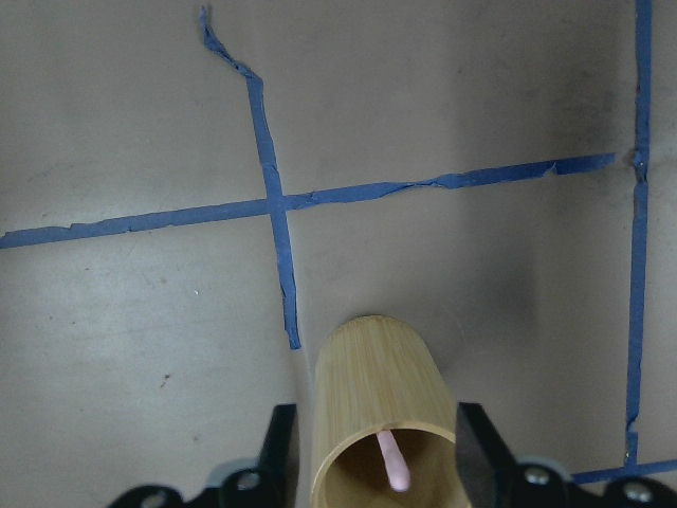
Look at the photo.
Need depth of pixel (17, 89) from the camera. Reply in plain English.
Looking through the camera, pixel (17, 89) is about 29 centimetres away.
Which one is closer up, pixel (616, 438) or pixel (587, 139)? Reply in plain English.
For pixel (616, 438) versus pixel (587, 139), closer to the camera is pixel (587, 139).
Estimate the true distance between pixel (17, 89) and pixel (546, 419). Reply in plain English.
Pixel (546, 419) lies at a distance from pixel (17, 89) of about 41 centimetres.
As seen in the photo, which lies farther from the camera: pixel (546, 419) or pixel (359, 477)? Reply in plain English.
Comparing how far pixel (546, 419) and pixel (359, 477) are from the camera, the farther is pixel (546, 419).
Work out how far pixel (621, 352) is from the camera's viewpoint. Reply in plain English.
The depth of pixel (621, 352) is 35 centimetres.
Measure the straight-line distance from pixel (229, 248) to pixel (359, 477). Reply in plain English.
Between pixel (229, 248) and pixel (359, 477), the distance is 16 centimetres.
